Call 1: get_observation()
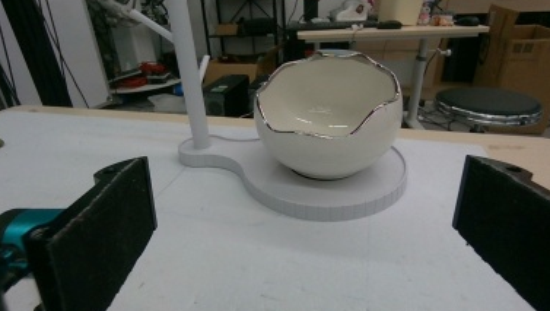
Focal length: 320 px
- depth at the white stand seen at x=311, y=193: 28.0 cm.
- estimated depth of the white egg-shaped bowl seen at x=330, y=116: 34.1 cm.
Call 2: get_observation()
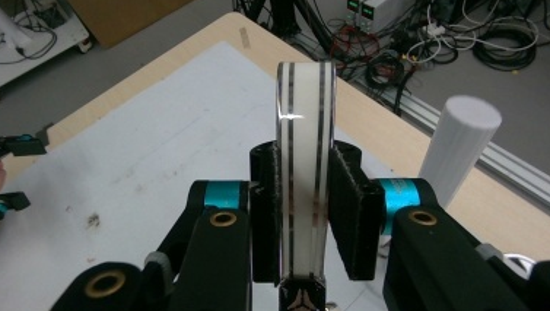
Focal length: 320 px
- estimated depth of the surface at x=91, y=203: 44.7 cm.
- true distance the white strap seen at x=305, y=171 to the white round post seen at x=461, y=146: 7.3 cm.
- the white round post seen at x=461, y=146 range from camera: 12.5 cm.
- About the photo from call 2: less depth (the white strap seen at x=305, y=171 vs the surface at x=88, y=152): The white strap seen at x=305, y=171.
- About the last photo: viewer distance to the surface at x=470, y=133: 11.9 cm.
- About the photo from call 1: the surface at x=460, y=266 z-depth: 21.9 cm.
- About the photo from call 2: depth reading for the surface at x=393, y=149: 43.1 cm.
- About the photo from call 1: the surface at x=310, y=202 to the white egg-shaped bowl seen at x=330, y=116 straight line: 11.2 cm.
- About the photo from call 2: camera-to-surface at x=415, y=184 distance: 8.2 cm.
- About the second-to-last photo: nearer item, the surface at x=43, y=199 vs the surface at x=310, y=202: The surface at x=310, y=202.
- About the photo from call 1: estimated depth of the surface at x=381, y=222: 26.2 cm.
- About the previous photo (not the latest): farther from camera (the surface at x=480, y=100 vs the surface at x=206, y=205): The surface at x=480, y=100.
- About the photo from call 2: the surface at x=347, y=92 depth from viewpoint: 49.5 cm.
